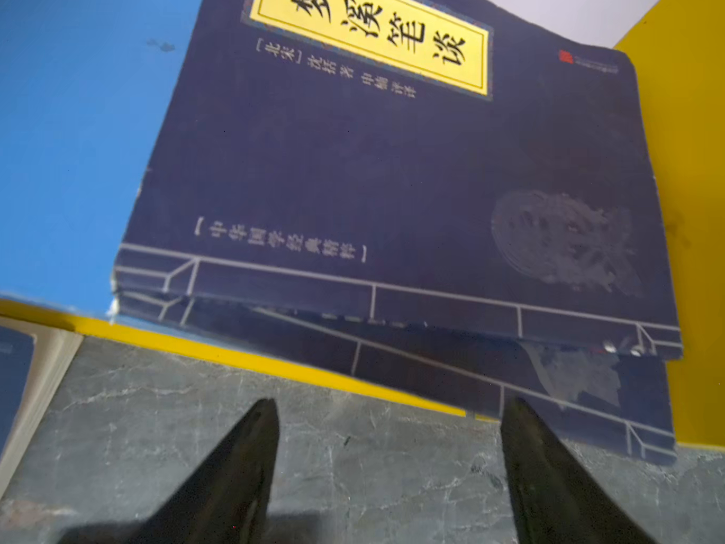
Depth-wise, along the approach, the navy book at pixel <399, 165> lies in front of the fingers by 0.053 metres.
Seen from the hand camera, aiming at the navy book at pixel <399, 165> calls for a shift up.
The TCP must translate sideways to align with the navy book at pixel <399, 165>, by 0.004 metres to the right.
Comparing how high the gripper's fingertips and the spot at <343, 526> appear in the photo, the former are higher.
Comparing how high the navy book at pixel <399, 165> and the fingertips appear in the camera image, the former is higher.
